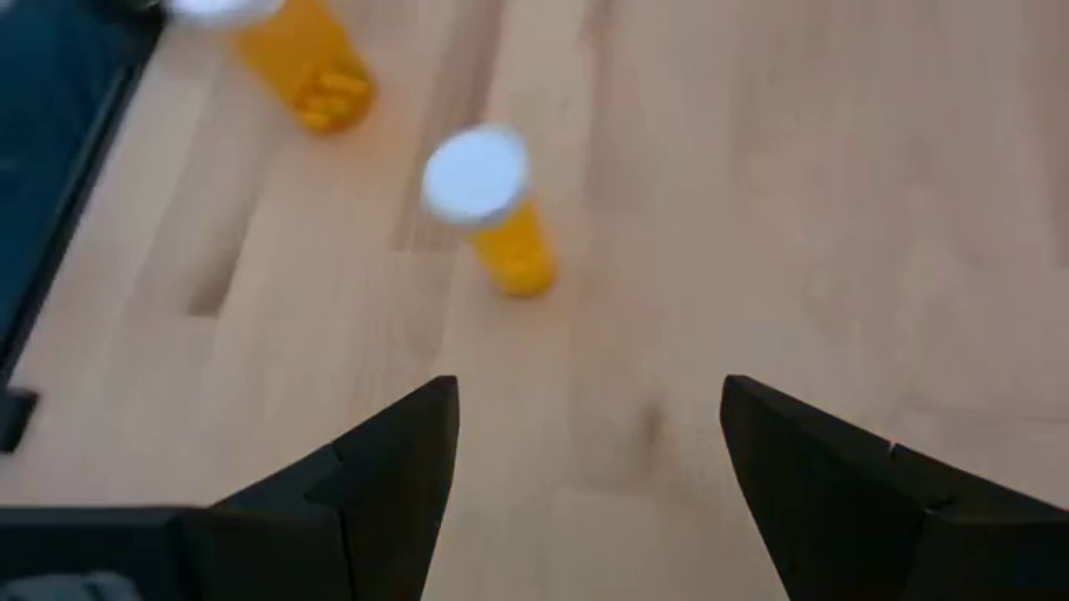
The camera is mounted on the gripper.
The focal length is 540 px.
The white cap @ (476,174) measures 2.6 cm across.
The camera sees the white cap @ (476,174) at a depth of 13.3 cm.
